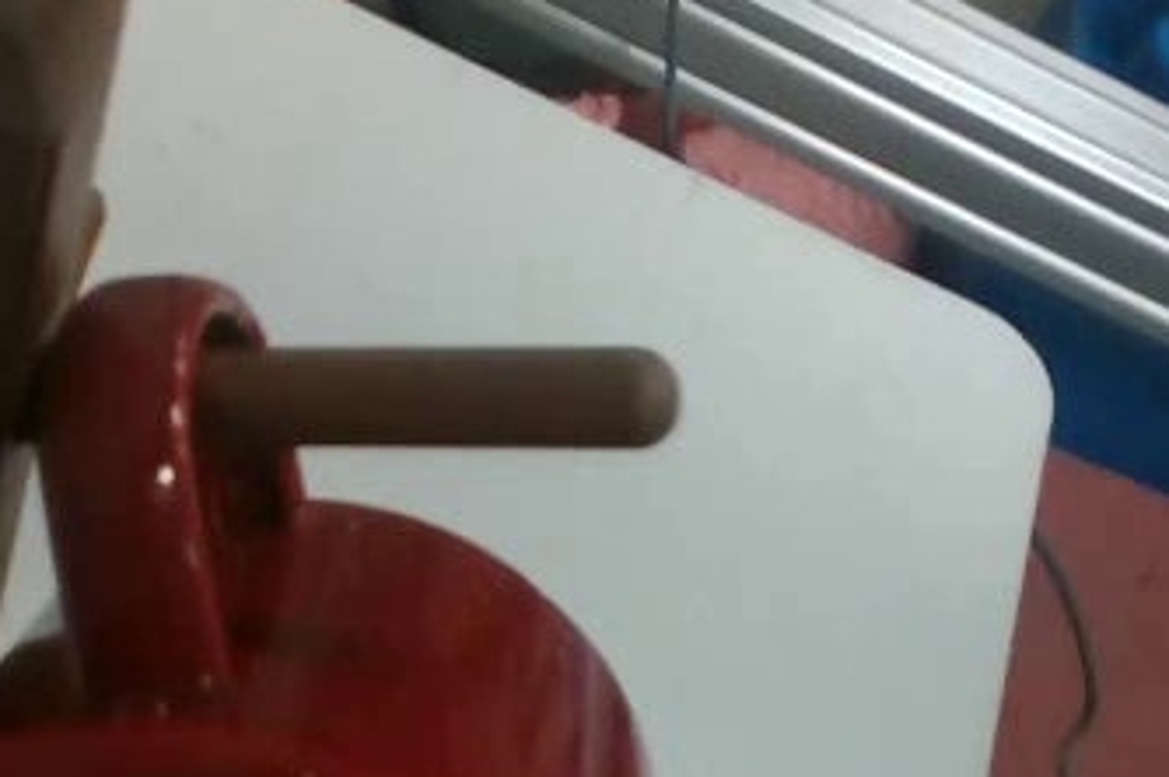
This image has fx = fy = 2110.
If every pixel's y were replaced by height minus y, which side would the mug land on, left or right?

Left

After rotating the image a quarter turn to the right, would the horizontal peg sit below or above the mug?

Below

